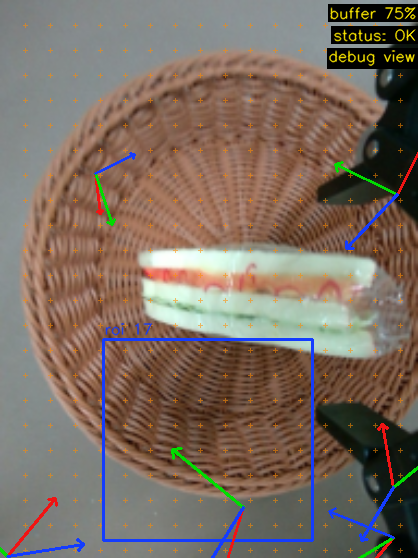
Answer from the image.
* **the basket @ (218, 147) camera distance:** 25.9 cm
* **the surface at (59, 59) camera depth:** 25.8 cm
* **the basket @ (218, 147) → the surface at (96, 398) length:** 19.9 cm
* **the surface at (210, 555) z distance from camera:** 27.7 cm
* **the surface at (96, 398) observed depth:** 21.8 cm
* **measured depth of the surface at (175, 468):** 21.7 cm
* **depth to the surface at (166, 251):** 20.7 cm
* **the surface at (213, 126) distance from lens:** 25.2 cm
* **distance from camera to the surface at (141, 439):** 22.4 cm
